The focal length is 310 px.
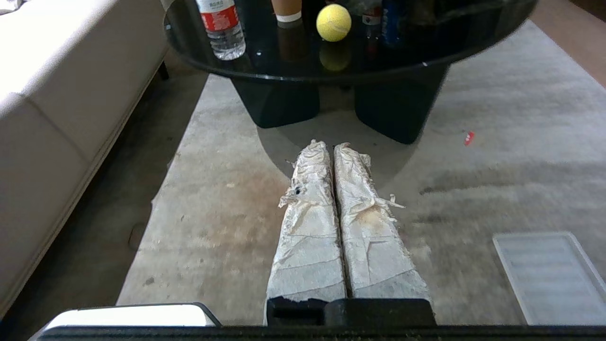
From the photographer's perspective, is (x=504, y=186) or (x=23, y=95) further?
(x=504, y=186)

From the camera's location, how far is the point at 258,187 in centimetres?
94.6

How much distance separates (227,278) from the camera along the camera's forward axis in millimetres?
765

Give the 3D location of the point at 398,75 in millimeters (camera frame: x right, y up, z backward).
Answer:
(165, 168, -521)

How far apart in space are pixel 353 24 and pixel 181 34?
16.02 inches

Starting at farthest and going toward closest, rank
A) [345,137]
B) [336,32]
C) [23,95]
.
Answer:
[345,137] → [23,95] → [336,32]

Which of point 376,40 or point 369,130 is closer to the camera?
point 376,40

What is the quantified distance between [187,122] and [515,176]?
44.99 inches

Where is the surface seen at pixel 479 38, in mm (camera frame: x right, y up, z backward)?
(327, 249, -557)

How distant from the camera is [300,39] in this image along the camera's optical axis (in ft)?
2.075

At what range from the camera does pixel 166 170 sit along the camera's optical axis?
1043mm

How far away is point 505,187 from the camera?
83.6cm

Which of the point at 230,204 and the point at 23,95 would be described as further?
the point at 230,204

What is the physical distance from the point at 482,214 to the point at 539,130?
16.07 inches

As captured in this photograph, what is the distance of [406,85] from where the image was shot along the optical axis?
2.700 feet

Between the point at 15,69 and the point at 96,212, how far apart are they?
441mm

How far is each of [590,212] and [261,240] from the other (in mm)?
842

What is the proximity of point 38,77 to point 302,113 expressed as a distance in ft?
2.398

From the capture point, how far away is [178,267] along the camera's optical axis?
31.56 inches

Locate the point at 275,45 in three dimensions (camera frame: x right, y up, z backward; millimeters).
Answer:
(-58, 264, -629)

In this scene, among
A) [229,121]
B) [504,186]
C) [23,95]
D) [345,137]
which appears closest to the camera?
[23,95]

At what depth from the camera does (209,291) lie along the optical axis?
74.9 cm

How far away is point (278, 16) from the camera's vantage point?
0.691 metres
